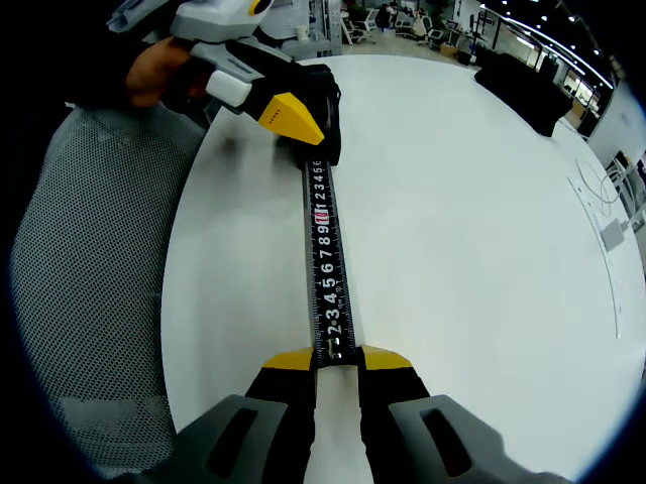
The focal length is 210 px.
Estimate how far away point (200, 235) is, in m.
0.169
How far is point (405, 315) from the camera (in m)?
0.130
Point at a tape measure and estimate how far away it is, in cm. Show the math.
Position in the image: (330, 312)
Edge pixels: (310, 265), (343, 261)
Size in the image = sqrt((343 - 310)^2 + (265 - 261)^2) = 33 px
Real size: about 2.1 cm
Depth = focal length * real size / size in the image = 210 * 2.1 / 33 = 13.4 cm
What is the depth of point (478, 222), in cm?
15.4
